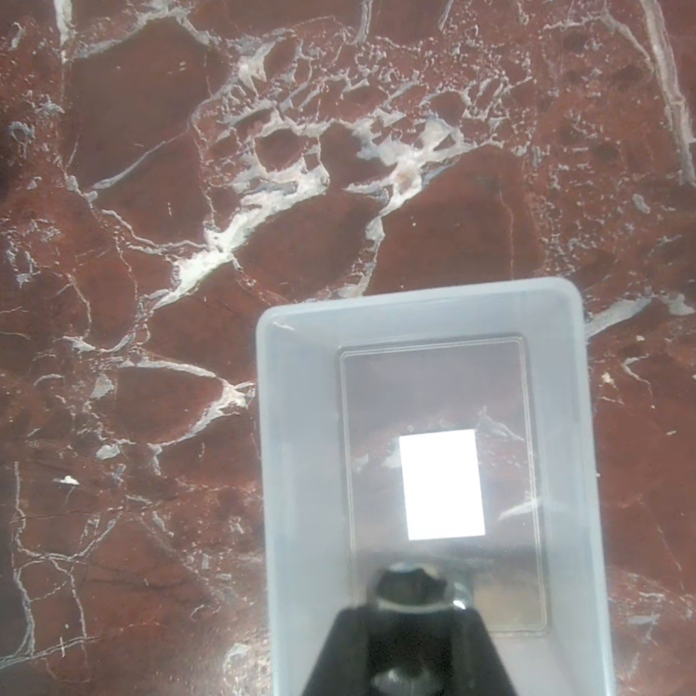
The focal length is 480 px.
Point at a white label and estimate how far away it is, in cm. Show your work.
Position in the image: (441, 482)
Opposite edges: (403, 489), (479, 481)
Apparent size = √((479 - 403)² + (489 - 481)²) = 76 px
Real size ≈ 3.6 cm
Distance from the camera = focal length × real size / apparent size = 480 × 3.6 / 76 = 22.7 cm
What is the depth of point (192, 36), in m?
0.258
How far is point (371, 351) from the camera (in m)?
0.232
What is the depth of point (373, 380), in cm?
23.2
